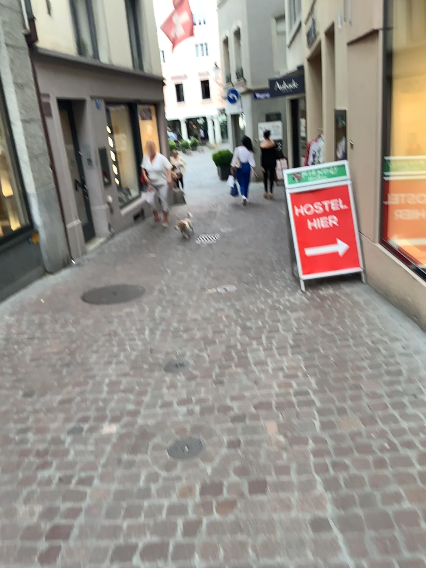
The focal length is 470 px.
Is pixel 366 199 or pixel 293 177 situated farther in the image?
pixel 293 177

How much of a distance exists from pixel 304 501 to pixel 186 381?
1.27 metres

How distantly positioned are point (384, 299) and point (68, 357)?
2645 millimetres

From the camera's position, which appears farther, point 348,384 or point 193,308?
point 193,308

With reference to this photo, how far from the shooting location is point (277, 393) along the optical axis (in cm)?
281

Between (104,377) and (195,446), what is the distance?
42.2 inches

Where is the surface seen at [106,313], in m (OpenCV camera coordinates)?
(-1.01, 0.34, 4.55)

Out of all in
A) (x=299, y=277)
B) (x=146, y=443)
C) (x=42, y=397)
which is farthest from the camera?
(x=299, y=277)

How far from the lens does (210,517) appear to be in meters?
1.95

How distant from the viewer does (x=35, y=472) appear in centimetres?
234

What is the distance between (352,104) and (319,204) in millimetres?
958

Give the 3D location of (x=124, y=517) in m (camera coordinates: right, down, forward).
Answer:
(-0.37, 1.01, 2.00)

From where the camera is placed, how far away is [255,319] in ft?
13.1

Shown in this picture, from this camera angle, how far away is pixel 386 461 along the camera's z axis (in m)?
2.14

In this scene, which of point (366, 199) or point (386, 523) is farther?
point (366, 199)

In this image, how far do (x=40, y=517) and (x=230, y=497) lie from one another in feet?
2.71

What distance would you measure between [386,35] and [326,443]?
3251 millimetres

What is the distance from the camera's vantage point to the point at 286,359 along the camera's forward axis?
10.5 ft

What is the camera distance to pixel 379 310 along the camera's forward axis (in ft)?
12.5

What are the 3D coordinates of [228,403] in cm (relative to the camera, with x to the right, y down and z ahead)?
(10, 73, 277)

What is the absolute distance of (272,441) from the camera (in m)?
2.38

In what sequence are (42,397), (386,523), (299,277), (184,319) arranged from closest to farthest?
(386,523)
(42,397)
(184,319)
(299,277)

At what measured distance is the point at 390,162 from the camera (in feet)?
15.1
